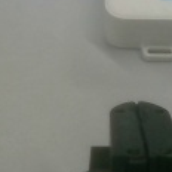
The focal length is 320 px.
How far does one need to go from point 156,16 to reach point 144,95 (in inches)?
1.81

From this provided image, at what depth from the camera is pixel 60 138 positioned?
0.585 feet

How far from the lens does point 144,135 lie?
0.09 metres

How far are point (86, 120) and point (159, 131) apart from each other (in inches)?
3.75

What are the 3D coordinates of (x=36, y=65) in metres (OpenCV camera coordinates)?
(-0.030, -0.012, 0.205)

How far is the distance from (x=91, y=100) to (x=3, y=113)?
2.00 inches

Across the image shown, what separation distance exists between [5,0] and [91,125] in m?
0.12

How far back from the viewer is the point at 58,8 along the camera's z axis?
0.23 metres

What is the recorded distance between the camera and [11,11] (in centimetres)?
23.0

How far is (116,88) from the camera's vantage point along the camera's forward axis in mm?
195

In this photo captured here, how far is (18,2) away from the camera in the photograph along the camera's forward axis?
0.23m

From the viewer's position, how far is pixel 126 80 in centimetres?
19.7

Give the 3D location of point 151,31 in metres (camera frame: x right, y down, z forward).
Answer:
(0.040, -0.032, 0.193)

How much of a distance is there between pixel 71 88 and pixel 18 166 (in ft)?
0.18

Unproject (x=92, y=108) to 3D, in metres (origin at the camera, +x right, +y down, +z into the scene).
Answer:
(0.004, 0.014, 0.187)

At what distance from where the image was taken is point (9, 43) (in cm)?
21.5

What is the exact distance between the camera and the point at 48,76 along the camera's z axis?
200mm
